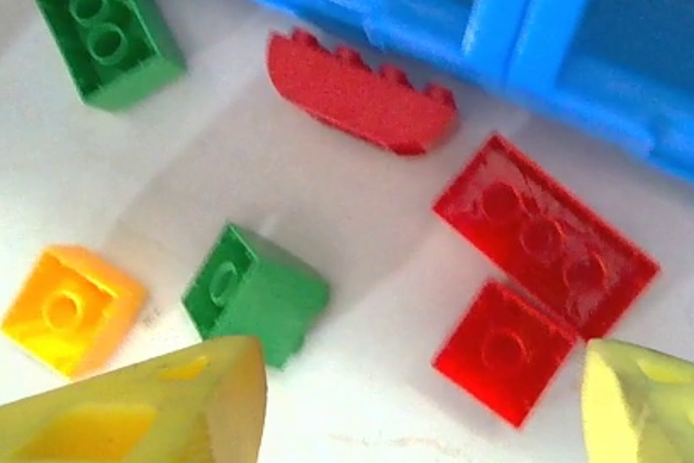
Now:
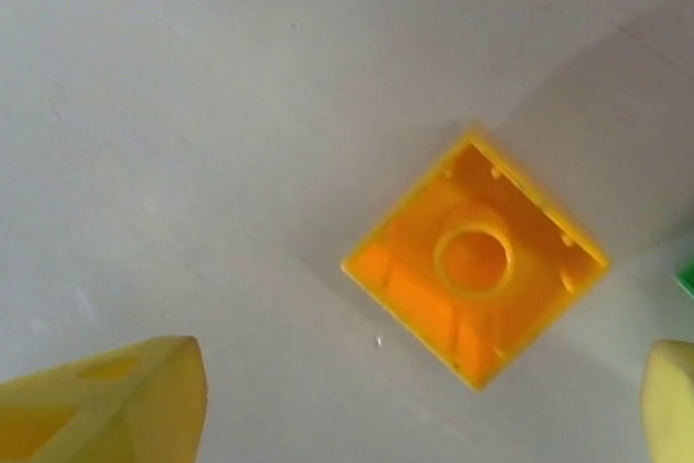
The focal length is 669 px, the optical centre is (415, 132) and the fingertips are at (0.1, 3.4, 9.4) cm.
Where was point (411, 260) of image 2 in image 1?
[33, 319]
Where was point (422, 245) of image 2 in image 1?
[37, 310]
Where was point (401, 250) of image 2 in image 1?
[27, 315]
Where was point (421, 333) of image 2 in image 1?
[39, 356]
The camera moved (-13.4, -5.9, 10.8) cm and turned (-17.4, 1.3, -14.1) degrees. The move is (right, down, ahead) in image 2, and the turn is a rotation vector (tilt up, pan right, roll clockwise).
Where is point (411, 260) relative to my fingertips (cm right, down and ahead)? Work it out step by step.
In image 1: (33, 319)
Lens distortion: small
Corrected for the turn = (33, 319) rotated by (17.4, -1.3, 14.1) degrees = (10, 15)
Parallax in x = 10 − 411 = -401 px
Pixels from centre = 10 − 415 = -405 px
Depth = (focal length × move right − pixels from centre × move ahead) / parallax = (669 × (-13.4) − (-405) × 10.8) / (-401) = (-8964.6 − (-4374)) / (-401) = -4590.6 / (-401) = 11.4 cm
Right of the camera = (x − centre x) × depth / focal length = (411 − 415) × 11.4 / 669 = -0.1 cm
Down from the camera = (y − centre y) × depth / focal length = (260 − 132) × 11.4 / 669 = 2.2 cm
From the fingertips = (right, down, depth) − fingertips = (-0.1, 2.2, 11.4) − (0.1, 3.4, 9.4) = (-0.2, -1.2, 2.0) cm
Between the fingers? no
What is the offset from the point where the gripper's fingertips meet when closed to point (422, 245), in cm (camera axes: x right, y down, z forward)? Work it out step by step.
In image 1: (37, 310)
Lens distortion: small
Corrected for the turn = (37, 310) rotated by (17.4, -1.3, 14.1) degrees = (15, 7)
Parallax in x = 15 − 422 = -407 px
Pixels from centre = 15 − 415 = -400 px
Depth = (focal length × move right − pixels from centre × move ahead) / parallax = (669 × (-13.4) − (-400) × 10.8) / (-407) = (-8964.6 − (-4320)) / (-407) = -4644.6 / (-407) = 11.4 cm
Right of the camera = (x − centre x) × depth / focal length = (422 − 415) × 11.4 / 669 = 0.1 cm
Down from the camera = (y − centre y) × depth / focal length = (245 − 132) × 11.4 / 669 = 1.9 cm
From the fingertips = (right, down, depth) − fingertips = (0.1, 1.9, 11.4) − (0.1, 3.4, 9.4) = (0.0, -1.5, 2.0) cm
Between the fingers? no
